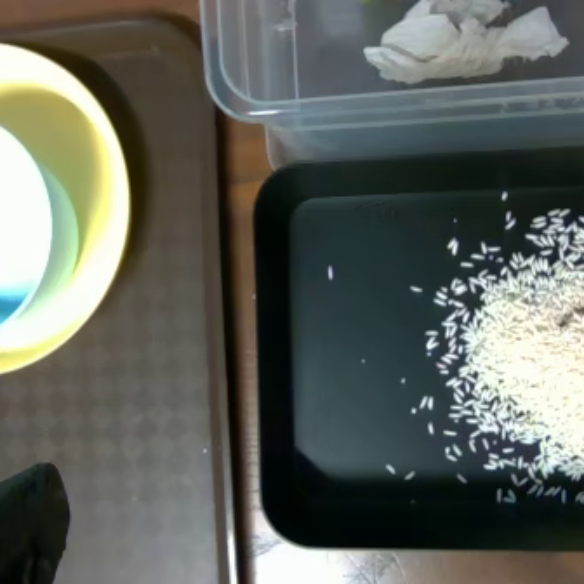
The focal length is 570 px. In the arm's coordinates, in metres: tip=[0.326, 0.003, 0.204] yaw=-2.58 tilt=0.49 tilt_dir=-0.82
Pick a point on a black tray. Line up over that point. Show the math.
Black tray: at (355, 218)
Spot straight below the gripper: (378, 394)
Offset right in the picture ≈ -0.013 m
Offset up in the picture ≈ 0.096 m
Picture right, in the arm's axes = (cos(yaw), sin(yaw)) = (cos(-2.58), sin(-2.58)) = (-0.846, -0.533)
Picture up, in the arm's axes = (-sin(yaw), cos(yaw)) = (0.533, -0.846)
Move = offset right × picture right + offset up × picture up = -0.013 × (-0.846, -0.533) + 0.096 × (0.533, -0.846) = (0.062, -0.074) m
New position = tip + move = (0.326, 0.003) + (0.062, -0.074) = (0.388, -0.071) m
Length of the move = √(0.062² + (-0.074)²) = 0.097 m
Lined up before moving (within 0.02 m)? 0.097 ≥ 0.02, so no
